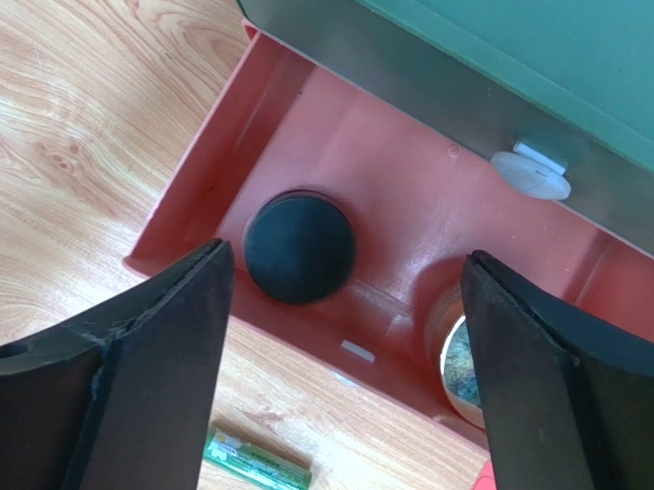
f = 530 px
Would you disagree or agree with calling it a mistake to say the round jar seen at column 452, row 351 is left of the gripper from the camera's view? Agree
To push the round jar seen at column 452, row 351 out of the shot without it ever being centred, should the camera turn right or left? Left
